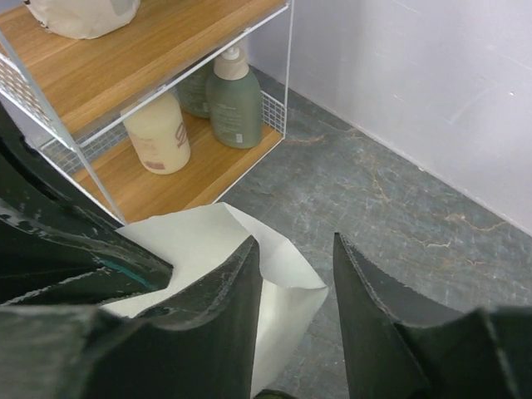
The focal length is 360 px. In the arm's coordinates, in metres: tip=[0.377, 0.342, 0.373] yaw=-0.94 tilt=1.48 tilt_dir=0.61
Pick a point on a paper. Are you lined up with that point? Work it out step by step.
Paper: pixel (75, 18)
Going straight down, the gripper lands at: (269, 373)
Error right in the image ≈ -0.203 m
Error up in the image ≈ 0.263 m
Image right, in the arm's axes = (cos(yaw), sin(yaw)) = (cos(-0.94), sin(-0.94)) = (0.590, -0.808)
Image up, in the arm's axes = (-sin(yaw), cos(yaw)) = (0.808, 0.590)
Move = error right × image right + error up × image up = -0.203 × (0.590, -0.808) + 0.263 × (0.808, 0.590) = (0.093, 0.319) m
New position = tip + move = (0.377, 0.342) + (0.093, 0.319) = (0.470, 0.661) m
Distance to move = √(0.093² + 0.319²) = 0.332 m
Lined up (within 0.02 m)? 0.332 ≥ 0.02, so no
